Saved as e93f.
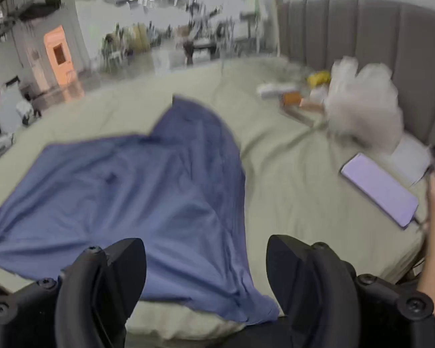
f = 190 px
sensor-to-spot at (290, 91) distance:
53 centimetres
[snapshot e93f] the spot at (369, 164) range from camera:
29 centimetres
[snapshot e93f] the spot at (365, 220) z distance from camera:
23 centimetres
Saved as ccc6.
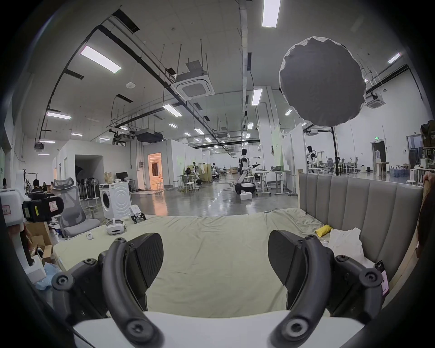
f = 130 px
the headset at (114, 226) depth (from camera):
81 centimetres
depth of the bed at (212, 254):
63 centimetres
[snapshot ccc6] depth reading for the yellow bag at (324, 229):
58 centimetres
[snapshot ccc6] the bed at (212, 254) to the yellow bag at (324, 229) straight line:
71 centimetres
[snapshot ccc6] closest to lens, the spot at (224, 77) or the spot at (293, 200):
the spot at (293, 200)
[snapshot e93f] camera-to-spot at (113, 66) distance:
442 centimetres
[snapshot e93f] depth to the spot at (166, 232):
26 centimetres
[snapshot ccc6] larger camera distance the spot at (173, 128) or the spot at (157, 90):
the spot at (173, 128)
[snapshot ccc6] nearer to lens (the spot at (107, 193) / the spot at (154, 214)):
the spot at (107, 193)
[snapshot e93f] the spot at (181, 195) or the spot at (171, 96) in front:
the spot at (181, 195)
